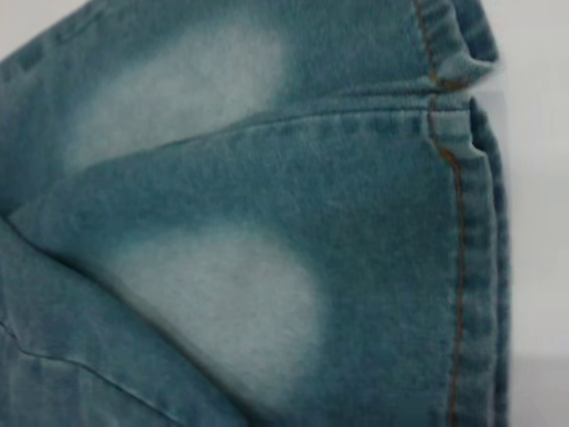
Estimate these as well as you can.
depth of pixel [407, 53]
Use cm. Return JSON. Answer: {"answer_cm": 25}
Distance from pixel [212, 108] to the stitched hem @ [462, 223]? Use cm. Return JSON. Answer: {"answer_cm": 16}
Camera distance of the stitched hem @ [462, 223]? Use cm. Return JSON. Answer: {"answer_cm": 22}
